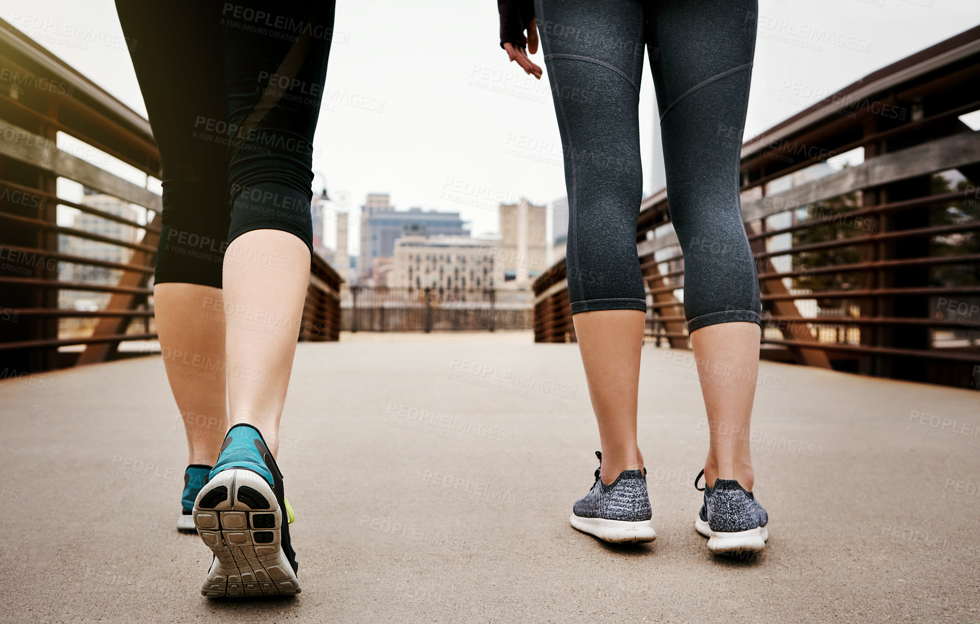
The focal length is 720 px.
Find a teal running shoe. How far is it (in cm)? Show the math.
Position in the image: (247, 522)
Endpoints: (237, 424), (253, 594)
Size in pixels = sqrt((253 - 237)**2 + (594 - 424)**2) = 171 px
Real size ~ 20.9 cm
Depth = focal length * real size / size in pixels = 720 * 20.9 / 171 = 88.0 cm
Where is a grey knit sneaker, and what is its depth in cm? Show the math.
Position in the image: (616, 508)
Endpoints: (571, 513), (649, 507)
Size in pixels = sqrt((649 - 571)**2 + (513 - 507)**2) = 78 px
Real size ~ 12.6 cm
Depth = focal length * real size / size in pixels = 720 * 12.6 / 78 = 116.3 cm
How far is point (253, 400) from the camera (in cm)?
99.6
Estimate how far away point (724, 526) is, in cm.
111.4
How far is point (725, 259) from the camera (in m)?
1.22
